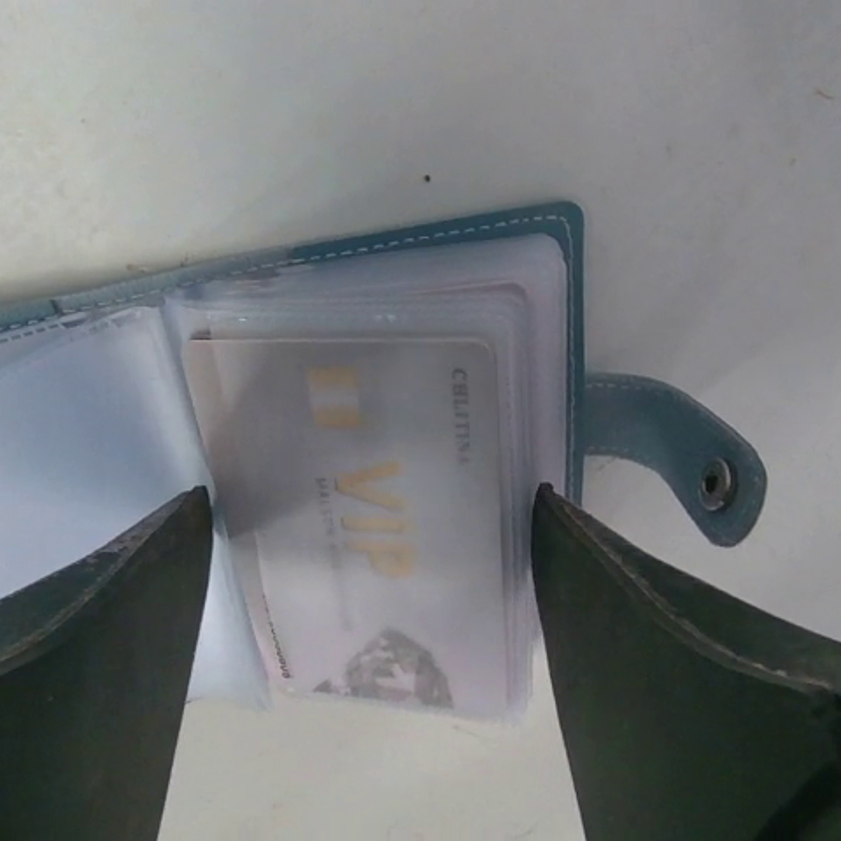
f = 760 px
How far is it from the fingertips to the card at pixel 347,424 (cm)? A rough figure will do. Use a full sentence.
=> The card at pixel 347,424 sits 3 centimeters from the gripper's fingertips.
